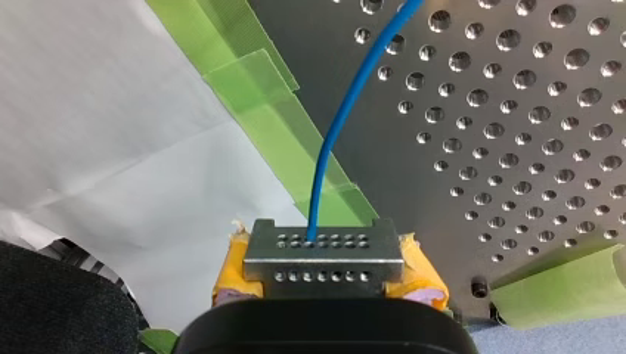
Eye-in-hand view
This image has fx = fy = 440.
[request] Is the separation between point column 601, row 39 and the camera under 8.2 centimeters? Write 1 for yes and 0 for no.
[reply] 0
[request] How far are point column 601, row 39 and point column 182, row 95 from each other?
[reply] Around 19.2 centimeters.
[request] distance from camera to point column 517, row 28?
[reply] Around 17.7 centimeters.
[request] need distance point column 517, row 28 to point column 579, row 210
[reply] Around 10.9 centimeters.
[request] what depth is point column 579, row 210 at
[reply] Around 23.2 centimeters.
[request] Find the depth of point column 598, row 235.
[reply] Around 24.2 centimeters.
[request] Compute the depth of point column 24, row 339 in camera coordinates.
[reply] Around 38.5 centimeters.
